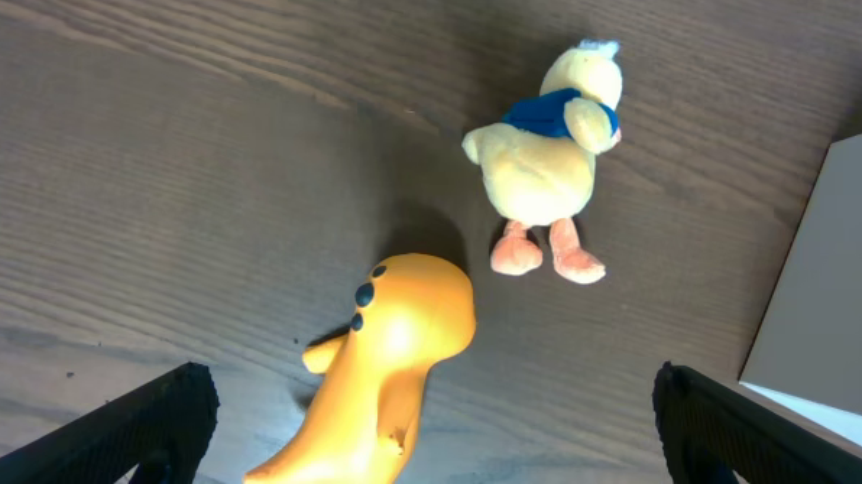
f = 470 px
Carrying the fuzzy cloth duck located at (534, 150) to the orange toy means a horizontal move to the left in the frame.
The way the fuzzy cloth duck must go, vertically in the frame, to land at the orange toy is down.
